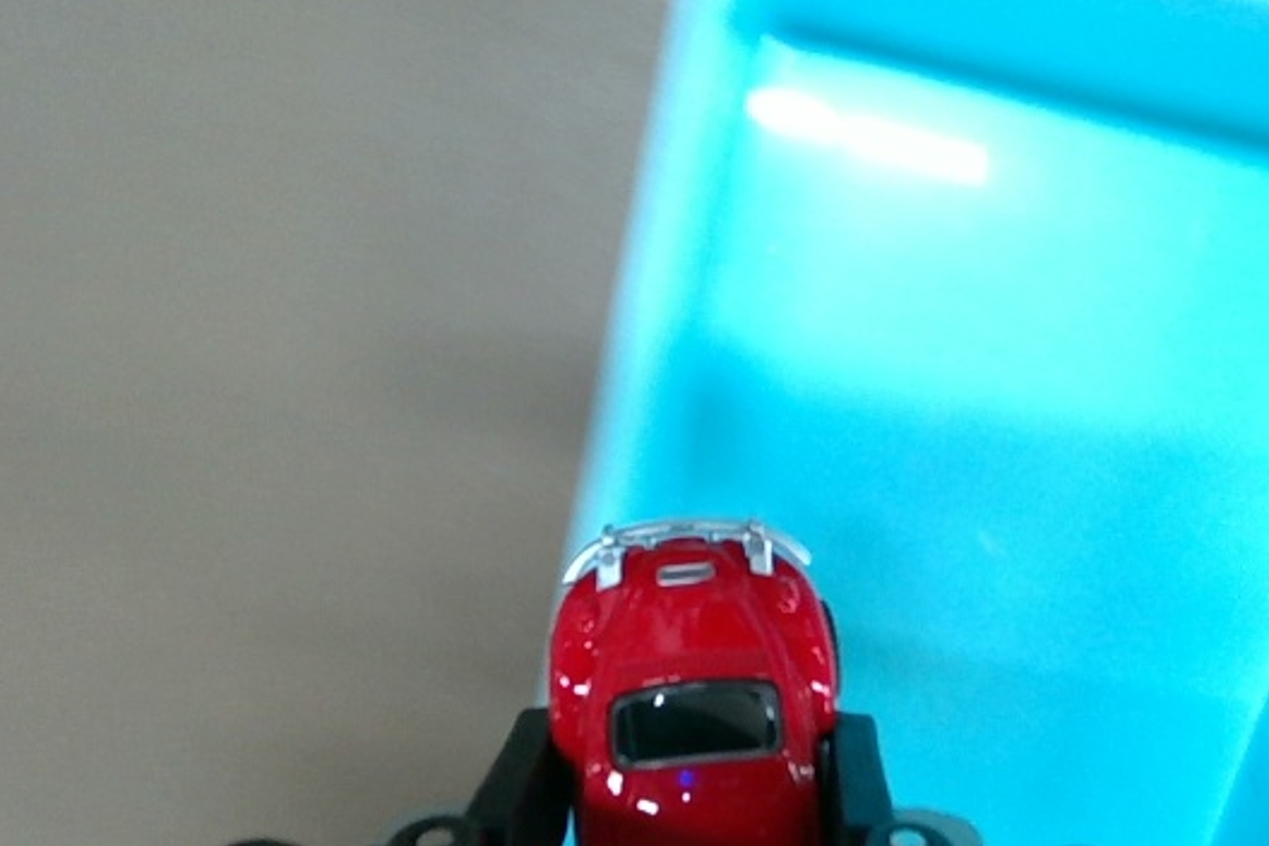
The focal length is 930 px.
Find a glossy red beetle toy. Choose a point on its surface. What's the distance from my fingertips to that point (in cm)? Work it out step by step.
Where the fingertips would meet: at (702, 767), depth ≈ 16.4 cm
Glossy red beetle toy: at (690, 727), depth ≈ 12.7 cm
Ahead = object depth - fingertip depth = 12.7 - 16.4 = -3.7 cm
Right of the fingertips ≈ 0.1 cm
Down from the fingertips ≈ -1.9 cm
Total distance = sqrt(ahead^2 + right^2 + down^2) = sqrt((-3.7)^2 + 0.1^2 + (-1.9)^2) = 4.2 cm
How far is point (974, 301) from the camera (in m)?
0.303
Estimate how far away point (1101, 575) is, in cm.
31.8
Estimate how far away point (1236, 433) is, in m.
0.307
